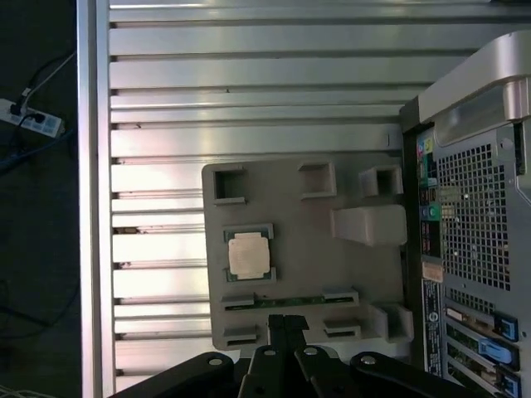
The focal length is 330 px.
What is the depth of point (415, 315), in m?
0.36
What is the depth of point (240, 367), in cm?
10.8
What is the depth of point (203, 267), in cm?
36.8
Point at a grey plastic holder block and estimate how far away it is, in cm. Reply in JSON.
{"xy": [380, 180], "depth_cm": 35.6}
